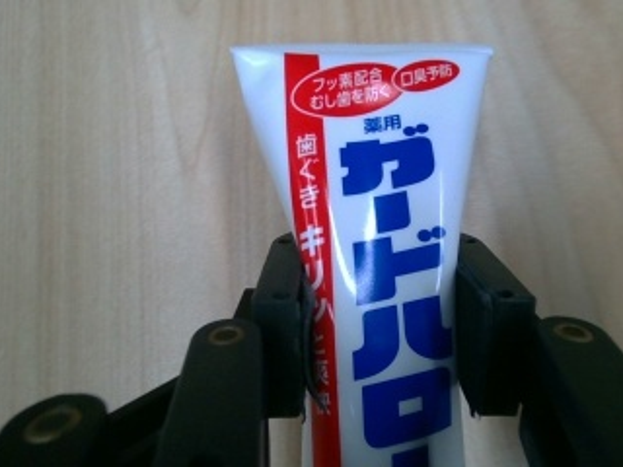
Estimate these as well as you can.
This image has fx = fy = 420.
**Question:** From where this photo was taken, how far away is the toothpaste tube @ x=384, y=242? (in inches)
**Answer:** ~3.0 in

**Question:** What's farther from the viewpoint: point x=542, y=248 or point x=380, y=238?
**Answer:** Point x=542, y=248

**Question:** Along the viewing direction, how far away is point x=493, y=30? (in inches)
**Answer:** ~5.1 in

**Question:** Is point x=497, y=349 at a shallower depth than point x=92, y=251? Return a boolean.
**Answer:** True

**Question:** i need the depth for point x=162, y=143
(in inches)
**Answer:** ~5.0 in

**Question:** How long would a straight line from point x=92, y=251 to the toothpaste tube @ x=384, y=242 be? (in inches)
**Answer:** ~3.5 in

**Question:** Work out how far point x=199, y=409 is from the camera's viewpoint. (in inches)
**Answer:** ~2.1 in

